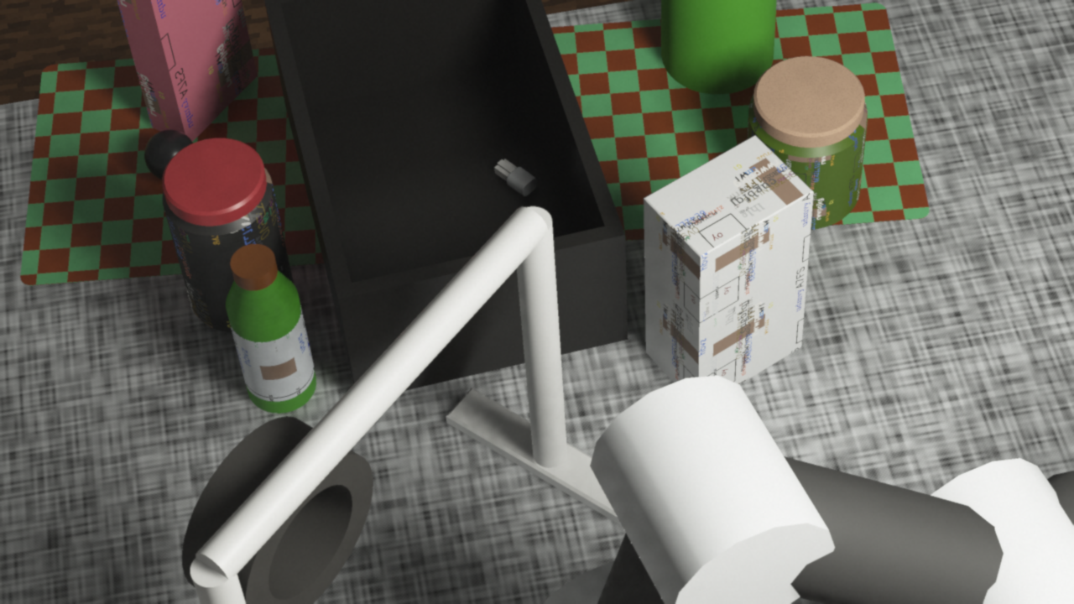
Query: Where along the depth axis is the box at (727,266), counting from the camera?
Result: 1.47m or so.
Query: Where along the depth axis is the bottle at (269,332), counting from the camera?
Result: 1.52m or so.
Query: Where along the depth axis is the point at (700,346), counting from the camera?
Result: 1.52m or so.
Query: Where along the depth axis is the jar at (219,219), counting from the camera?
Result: 1.54m or so.
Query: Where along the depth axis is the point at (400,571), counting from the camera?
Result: 1.51m or so.
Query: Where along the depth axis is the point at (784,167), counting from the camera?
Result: 1.49m or so.
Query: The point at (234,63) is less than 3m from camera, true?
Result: Yes
